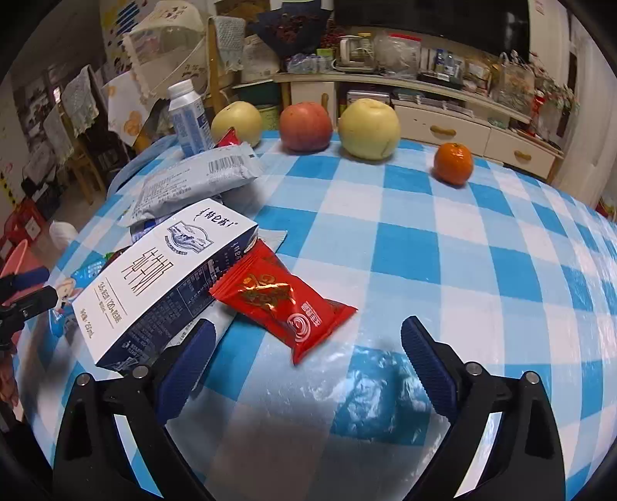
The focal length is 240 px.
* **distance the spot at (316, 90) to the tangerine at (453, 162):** 113 centimeters.
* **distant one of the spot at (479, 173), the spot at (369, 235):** The spot at (479, 173).
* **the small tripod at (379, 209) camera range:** Not found.
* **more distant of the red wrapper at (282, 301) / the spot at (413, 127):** The spot at (413, 127).
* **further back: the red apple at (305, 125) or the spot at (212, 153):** The red apple at (305, 125).
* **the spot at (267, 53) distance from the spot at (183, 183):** 143 centimeters.
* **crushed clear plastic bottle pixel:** No crushed clear plastic bottle visible.
